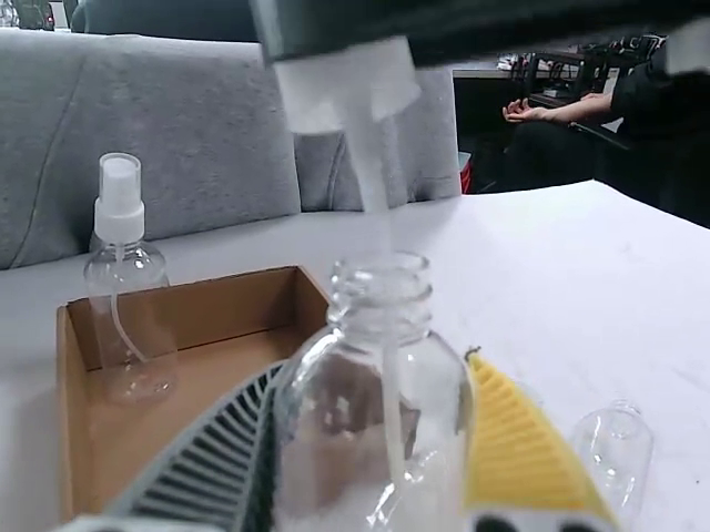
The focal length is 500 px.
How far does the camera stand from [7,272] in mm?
507

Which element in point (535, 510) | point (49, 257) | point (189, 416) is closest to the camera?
point (535, 510)

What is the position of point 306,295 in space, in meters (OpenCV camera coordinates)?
(-0.042, 0.023, 0.417)

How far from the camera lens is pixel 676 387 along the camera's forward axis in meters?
0.383

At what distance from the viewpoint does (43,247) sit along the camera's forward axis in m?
0.508

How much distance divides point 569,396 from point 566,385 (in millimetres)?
11

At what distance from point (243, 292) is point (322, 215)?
0.242 metres

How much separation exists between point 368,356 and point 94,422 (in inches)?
12.13

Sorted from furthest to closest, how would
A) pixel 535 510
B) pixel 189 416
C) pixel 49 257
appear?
pixel 49 257
pixel 189 416
pixel 535 510

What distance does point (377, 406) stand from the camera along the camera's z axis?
0.103 metres

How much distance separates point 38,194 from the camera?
0.467 metres

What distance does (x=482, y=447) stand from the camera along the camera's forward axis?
0.311 feet

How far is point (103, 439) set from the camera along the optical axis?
1.072 ft

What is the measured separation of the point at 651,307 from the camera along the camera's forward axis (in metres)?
0.479

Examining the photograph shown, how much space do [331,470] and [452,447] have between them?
2.6cm

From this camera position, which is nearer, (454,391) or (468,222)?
(454,391)

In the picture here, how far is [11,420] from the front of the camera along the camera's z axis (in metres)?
0.341

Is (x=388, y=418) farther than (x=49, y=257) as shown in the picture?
No

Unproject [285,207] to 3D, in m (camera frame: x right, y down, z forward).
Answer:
(-0.087, -0.072, 0.608)

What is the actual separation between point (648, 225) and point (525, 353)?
341 millimetres

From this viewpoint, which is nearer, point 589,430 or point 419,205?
point 589,430

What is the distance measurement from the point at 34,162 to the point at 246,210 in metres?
0.212

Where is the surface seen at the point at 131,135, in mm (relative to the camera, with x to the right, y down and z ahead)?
(-215, -125, 478)
